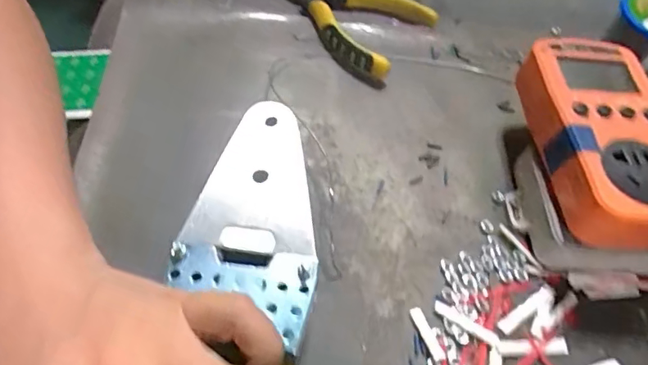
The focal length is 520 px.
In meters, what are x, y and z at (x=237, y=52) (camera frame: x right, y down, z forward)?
(-0.062, -0.093, 0.363)

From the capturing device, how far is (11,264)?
0.20m

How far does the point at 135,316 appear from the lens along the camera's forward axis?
0.623 ft

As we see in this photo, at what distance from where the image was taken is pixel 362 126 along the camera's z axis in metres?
0.35

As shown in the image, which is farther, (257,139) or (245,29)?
(245,29)

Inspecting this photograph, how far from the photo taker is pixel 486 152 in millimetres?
350

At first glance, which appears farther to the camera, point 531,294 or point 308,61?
point 308,61

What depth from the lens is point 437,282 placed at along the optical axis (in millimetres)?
293

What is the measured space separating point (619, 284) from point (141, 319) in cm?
25.8

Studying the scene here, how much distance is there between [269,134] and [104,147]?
0.12 meters

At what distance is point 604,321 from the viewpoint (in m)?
0.29

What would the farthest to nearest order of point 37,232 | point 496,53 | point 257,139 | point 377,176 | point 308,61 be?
point 496,53
point 308,61
point 377,176
point 257,139
point 37,232

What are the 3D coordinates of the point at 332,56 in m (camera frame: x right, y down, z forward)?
(0.006, -0.095, 0.383)

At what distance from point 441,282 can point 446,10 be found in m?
0.27

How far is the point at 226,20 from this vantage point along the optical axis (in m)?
0.38

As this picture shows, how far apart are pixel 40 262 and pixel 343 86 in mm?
231

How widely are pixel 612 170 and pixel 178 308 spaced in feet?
0.72

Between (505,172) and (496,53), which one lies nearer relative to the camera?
(505,172)

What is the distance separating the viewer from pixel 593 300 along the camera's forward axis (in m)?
0.30

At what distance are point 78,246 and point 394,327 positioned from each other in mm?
160

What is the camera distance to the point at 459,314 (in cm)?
28.0

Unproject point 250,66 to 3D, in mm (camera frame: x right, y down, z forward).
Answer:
(-52, -81, 356)

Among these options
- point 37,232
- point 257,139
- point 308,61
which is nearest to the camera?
point 37,232
